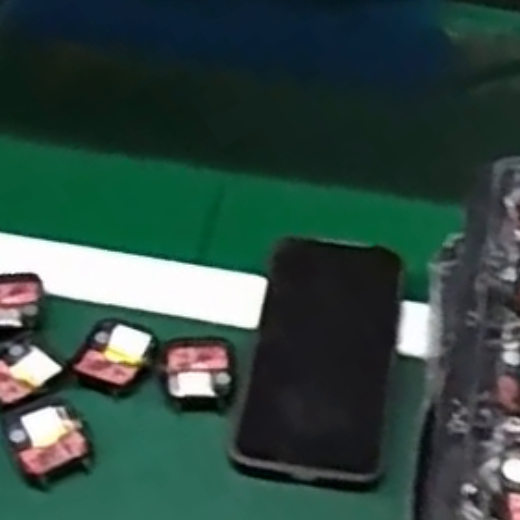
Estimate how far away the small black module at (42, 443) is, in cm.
60.7
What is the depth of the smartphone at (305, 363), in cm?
65.4
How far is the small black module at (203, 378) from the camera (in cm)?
64.4
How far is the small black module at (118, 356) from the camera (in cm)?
64.8
